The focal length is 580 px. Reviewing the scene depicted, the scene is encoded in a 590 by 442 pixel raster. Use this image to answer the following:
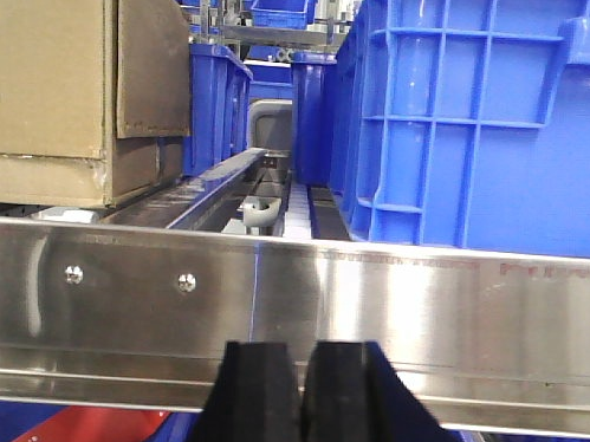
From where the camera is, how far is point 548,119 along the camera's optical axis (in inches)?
13.23

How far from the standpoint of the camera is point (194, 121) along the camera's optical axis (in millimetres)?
752

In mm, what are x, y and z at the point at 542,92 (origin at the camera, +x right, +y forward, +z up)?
(141, 334, 73)

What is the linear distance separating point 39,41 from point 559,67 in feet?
1.099

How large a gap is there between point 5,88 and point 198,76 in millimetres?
345

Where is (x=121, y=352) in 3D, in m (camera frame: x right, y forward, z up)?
(-0.090, 0.304, -0.068)

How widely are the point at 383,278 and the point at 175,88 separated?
0.425 meters

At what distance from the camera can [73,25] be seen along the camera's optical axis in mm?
411

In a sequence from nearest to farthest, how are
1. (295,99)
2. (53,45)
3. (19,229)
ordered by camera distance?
(19,229) → (53,45) → (295,99)

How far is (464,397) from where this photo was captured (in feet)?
0.995

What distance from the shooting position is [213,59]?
747mm

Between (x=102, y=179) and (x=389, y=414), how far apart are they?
1.293 feet

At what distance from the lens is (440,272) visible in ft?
0.969

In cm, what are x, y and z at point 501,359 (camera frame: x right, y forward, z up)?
(10.6, 29.9, -7.1)

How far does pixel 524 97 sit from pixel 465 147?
1.67 inches

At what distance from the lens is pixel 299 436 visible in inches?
3.50

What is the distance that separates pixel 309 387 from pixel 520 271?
8.79 inches

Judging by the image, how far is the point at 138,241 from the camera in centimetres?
29.5

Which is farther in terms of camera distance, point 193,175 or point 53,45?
point 193,175

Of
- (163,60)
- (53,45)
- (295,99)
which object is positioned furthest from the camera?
(295,99)

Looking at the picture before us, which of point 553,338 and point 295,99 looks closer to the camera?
point 553,338

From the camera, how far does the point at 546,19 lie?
0.322 metres

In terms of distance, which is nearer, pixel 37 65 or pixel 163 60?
pixel 37 65
